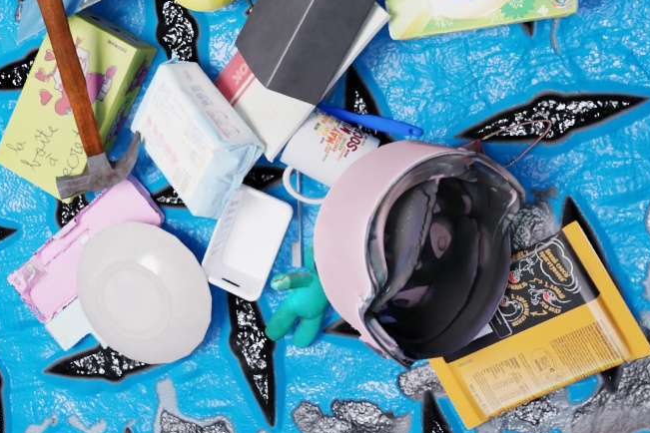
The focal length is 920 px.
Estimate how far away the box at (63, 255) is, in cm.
119.1
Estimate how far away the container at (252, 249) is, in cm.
111.1
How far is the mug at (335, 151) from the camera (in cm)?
105.5
